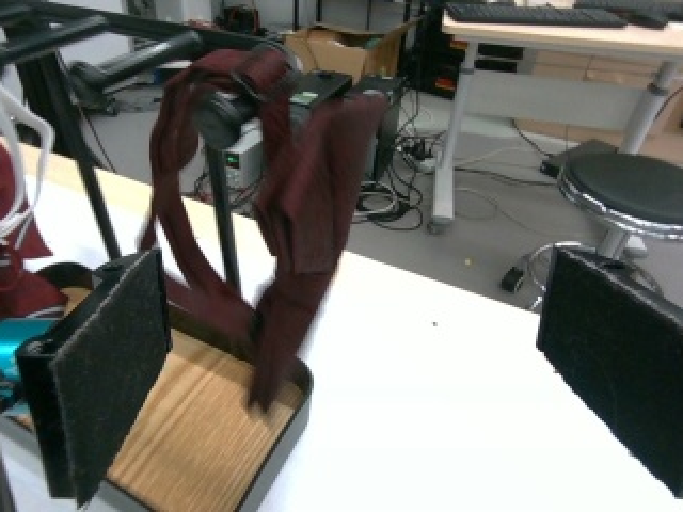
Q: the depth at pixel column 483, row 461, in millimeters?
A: 245mm
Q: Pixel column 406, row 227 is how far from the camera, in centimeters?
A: 159.8cm
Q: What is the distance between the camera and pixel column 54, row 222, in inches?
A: 14.9in
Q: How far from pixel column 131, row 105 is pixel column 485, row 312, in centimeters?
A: 259.8cm
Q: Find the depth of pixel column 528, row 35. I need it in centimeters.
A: 110.4cm
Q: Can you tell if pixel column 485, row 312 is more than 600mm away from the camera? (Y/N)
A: N
